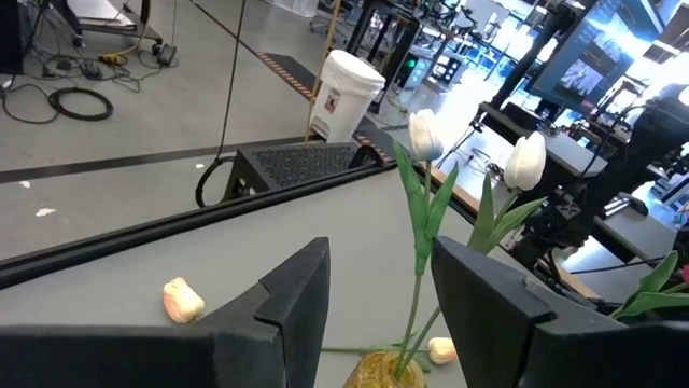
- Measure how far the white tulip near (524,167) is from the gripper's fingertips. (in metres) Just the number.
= 0.222
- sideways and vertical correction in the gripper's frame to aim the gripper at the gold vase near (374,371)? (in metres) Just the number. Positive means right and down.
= [0.015, 0.211]
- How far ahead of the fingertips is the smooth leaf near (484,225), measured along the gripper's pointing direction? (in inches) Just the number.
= 6.5
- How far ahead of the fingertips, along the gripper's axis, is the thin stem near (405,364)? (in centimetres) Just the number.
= 15.7
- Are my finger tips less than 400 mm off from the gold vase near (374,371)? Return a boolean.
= true
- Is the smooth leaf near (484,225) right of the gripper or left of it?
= right
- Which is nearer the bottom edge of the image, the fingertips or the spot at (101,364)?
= the spot at (101,364)
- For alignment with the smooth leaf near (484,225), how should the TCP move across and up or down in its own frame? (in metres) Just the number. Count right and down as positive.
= [0.102, 0.064]
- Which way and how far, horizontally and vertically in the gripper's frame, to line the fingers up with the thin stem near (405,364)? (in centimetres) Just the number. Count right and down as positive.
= [4.4, 20.3]
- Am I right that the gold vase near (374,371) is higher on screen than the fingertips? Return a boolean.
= false
